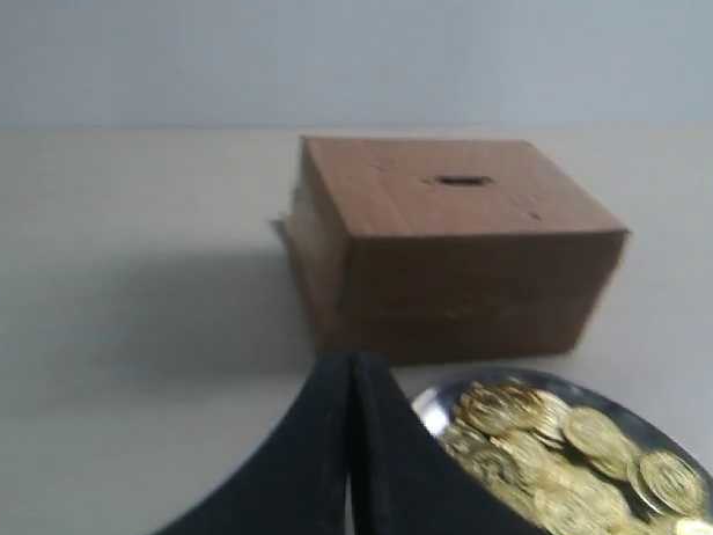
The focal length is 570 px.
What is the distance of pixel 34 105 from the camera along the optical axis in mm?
564

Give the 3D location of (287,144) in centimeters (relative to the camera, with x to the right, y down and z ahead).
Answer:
(-7.8, -14.0, 63.9)

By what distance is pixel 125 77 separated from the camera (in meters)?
0.57

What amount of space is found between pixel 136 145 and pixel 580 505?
0.51 metres

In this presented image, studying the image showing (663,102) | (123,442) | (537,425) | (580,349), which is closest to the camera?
(123,442)

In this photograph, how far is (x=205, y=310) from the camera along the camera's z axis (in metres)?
0.40

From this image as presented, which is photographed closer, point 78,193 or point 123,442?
point 123,442

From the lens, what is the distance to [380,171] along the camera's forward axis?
1.262 feet

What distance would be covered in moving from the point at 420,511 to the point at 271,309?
353mm

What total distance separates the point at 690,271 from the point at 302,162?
387mm

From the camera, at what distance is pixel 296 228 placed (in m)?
0.43

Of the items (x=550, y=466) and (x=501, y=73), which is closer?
(x=550, y=466)

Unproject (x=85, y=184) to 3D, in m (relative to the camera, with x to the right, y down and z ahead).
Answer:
(-0.244, -0.074, 0.510)

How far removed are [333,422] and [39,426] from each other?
0.29 m

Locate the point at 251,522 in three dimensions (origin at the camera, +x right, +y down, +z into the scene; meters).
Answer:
(-0.011, 0.027, 0.063)

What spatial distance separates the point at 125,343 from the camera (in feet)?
1.21

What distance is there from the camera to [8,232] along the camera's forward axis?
0.44m

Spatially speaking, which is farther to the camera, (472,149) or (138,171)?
(138,171)

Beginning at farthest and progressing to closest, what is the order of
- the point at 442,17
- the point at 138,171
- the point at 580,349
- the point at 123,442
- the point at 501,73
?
the point at 501,73 > the point at 442,17 > the point at 138,171 > the point at 580,349 > the point at 123,442

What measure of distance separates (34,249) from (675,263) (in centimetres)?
56.1

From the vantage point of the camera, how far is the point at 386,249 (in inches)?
12.76

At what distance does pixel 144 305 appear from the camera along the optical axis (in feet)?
1.30

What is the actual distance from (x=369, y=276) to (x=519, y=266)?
0.10m
